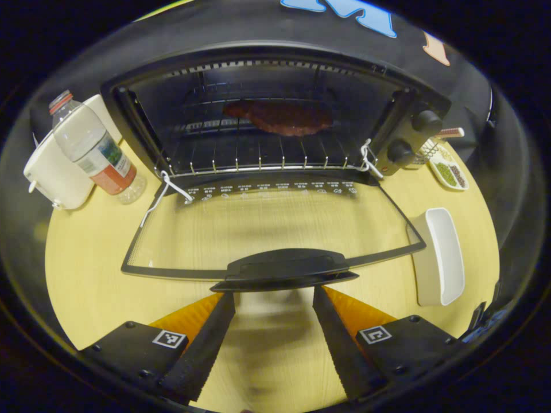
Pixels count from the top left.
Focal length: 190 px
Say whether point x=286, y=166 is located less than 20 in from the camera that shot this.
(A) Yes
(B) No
A
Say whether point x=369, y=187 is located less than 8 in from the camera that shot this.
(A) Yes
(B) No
B
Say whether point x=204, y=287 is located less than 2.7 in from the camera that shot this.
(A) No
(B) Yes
A
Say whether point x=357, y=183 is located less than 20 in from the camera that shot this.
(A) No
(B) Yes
B
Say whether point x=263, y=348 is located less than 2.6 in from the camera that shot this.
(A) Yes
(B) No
B
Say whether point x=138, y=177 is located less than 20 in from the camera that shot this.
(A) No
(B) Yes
B
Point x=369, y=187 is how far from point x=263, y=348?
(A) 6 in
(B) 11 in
B
